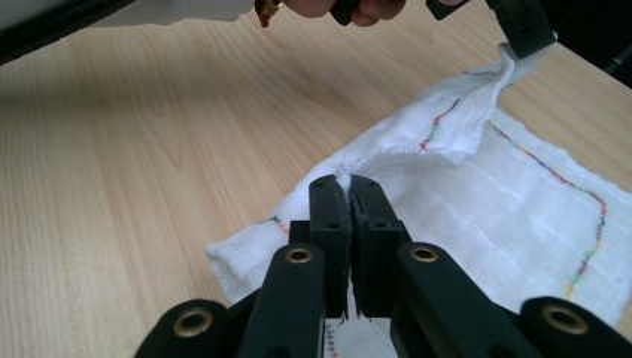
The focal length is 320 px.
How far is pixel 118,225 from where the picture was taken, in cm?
17.7 cm
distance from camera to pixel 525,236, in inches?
8.5 in
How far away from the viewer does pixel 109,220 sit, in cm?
17.8 cm
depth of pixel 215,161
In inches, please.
8.4 in
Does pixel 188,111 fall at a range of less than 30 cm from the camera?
yes
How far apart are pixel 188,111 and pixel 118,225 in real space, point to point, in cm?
9.8 cm
